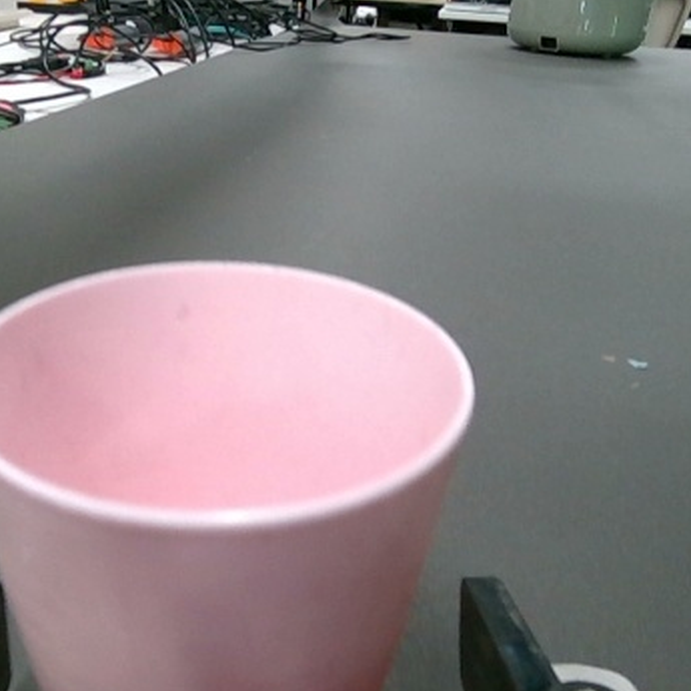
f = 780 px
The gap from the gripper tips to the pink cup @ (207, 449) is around 4.3 cm.
